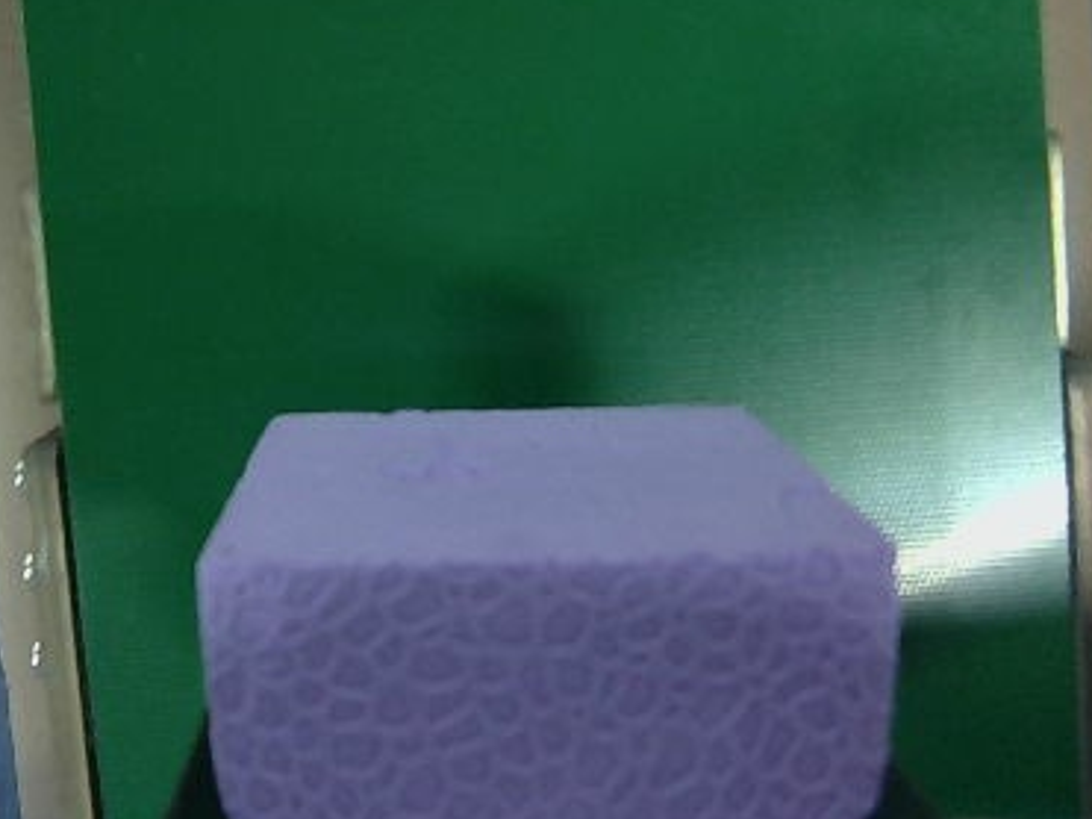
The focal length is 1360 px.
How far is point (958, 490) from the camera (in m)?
0.20
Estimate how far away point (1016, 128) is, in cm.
19.7
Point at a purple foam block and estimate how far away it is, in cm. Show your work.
Location: (548, 693)
Endpoints: (207, 689), (893, 689)
Apparent size = 893 − 207 = 686 px
Real size ≈ 6.2 cm
Distance from the camera = focal length × real size / apparent size = 1360 × 6.2 / 686 = 12.3 cm
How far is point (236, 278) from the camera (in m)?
0.20
